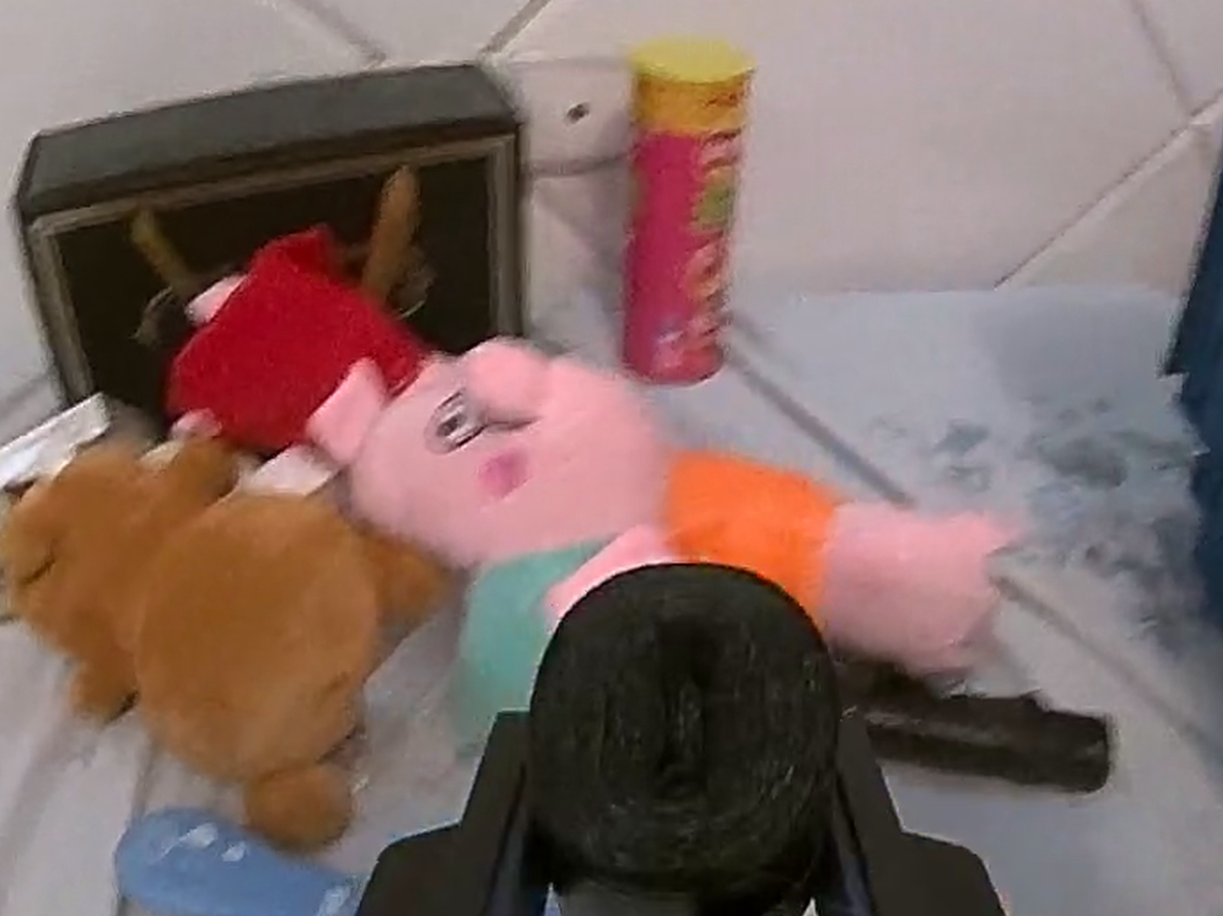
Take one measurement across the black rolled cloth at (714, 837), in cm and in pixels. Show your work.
True size ~ 2.9 cm
Edge pixels: (530, 826), (824, 845)
Apparent size = sqrt((824 - 530)**2 + (845 - 826)**2) = 295 px
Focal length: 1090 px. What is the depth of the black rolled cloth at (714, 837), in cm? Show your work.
Depth = focal length * true size / apparent size = 1090 * 2.9 / 295 = 10.7 cm
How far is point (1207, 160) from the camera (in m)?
0.814
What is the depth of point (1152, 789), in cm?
45.8
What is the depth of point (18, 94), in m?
0.581
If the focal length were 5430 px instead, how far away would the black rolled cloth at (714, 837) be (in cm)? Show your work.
Depth = focal length * true size / apparent size = 5430 * 2.9 / 295 = 53.4 cm
